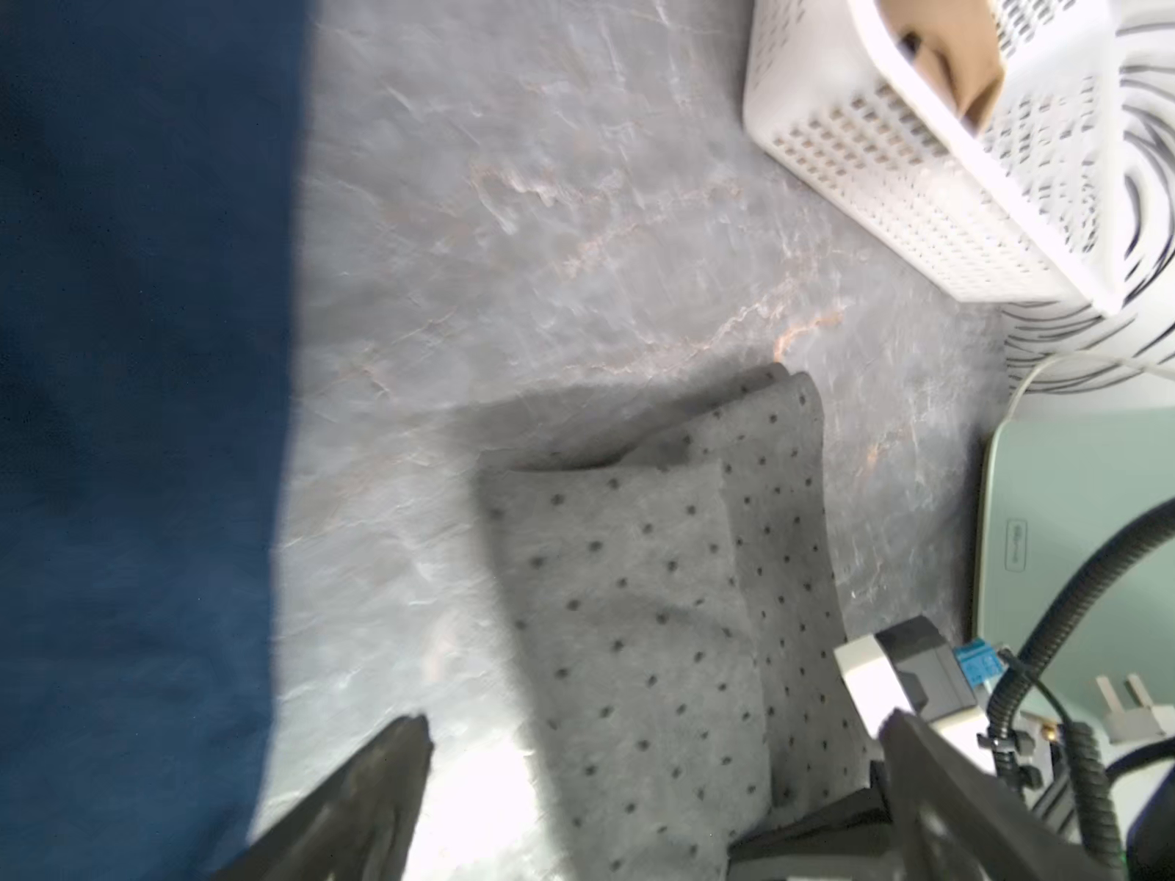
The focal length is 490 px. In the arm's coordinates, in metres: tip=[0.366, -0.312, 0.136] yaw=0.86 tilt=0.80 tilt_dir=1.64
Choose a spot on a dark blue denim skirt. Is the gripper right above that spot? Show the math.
Dark blue denim skirt: at (103, 383)
Spot straight below the gripper: (467, 596)
Offset right in the image ≈ -0.100 m
Offset up in the image ≈ 0.069 m
Image right, in the arm's axes = (cos(yaw), sin(yaw)) = (cos(0.86), sin(0.86)) = (0.652, 0.758)
Image up, in the arm's axes = (-sin(yaw), cos(yaw)) = (-0.758, 0.652)
Move = offset right · image right + offset up · image up = -0.100 · (0.652, 0.758) + 0.069 · (-0.758, 0.652) = (-0.118, -0.031) m
Goal = tip + move = (0.366, -0.312) + (-0.118, -0.031) = (0.248, -0.343) m
Length of the move = √((-0.118)² + (-0.031)²) = 0.122 m
Lined up (within 0.02 m)? 0.122 ≥ 0.02, so no
